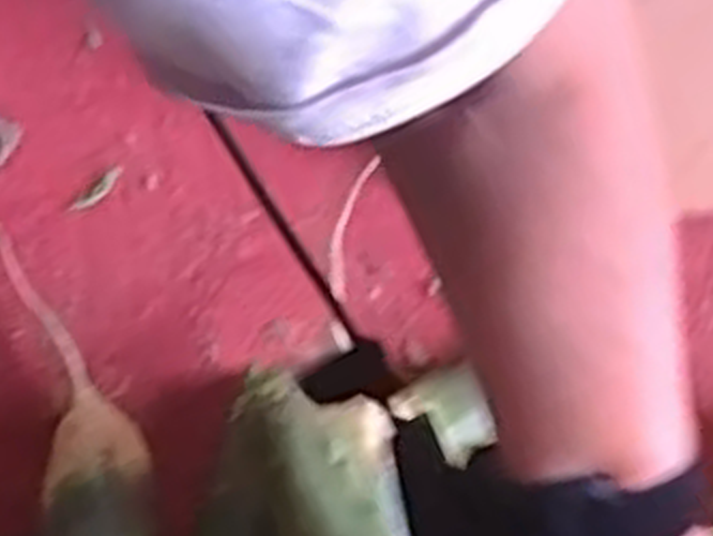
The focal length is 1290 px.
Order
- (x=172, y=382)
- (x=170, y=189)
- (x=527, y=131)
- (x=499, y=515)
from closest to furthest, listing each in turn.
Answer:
(x=527, y=131)
(x=499, y=515)
(x=172, y=382)
(x=170, y=189)

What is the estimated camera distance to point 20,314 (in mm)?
699

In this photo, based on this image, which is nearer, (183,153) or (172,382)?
(172,382)

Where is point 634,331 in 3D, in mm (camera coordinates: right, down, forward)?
(79, 18, 382)

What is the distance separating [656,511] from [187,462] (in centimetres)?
31.9

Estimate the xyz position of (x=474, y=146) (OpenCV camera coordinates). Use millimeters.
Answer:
(32, -33, 361)

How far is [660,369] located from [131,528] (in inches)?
11.76

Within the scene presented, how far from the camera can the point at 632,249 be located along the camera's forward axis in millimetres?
372

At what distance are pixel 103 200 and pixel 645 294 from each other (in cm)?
44.7

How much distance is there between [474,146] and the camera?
361 mm

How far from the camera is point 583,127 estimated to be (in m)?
0.35

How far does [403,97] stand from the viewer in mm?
305

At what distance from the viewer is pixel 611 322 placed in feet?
1.25

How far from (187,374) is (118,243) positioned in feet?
0.32

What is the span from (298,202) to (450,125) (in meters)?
0.39

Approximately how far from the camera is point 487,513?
43.3 cm

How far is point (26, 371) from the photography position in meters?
0.69

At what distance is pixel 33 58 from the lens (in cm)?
81.5

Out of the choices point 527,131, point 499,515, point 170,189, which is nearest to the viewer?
point 527,131

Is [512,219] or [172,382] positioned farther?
[172,382]

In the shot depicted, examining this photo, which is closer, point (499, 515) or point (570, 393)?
point (570, 393)

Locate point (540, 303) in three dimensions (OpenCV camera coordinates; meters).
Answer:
(0.052, 0.010, 0.380)
